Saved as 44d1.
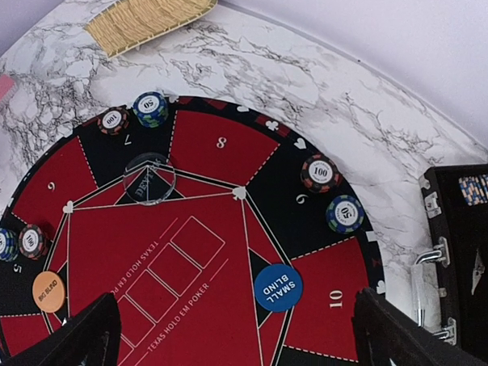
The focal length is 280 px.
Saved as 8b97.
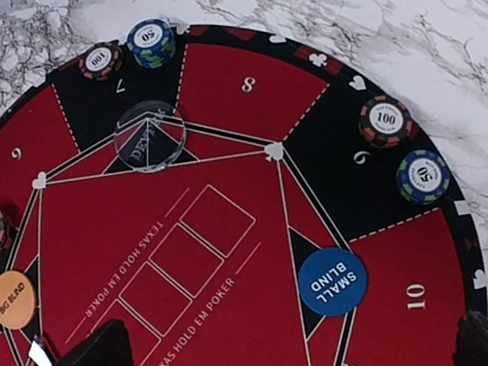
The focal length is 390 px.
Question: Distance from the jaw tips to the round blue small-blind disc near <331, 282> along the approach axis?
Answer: 13 cm

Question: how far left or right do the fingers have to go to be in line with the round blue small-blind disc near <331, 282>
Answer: right: 3 cm

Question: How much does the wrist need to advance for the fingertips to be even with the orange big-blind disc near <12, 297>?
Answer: 11 cm

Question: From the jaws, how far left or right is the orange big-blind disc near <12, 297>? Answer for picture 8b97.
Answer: left: 22 cm

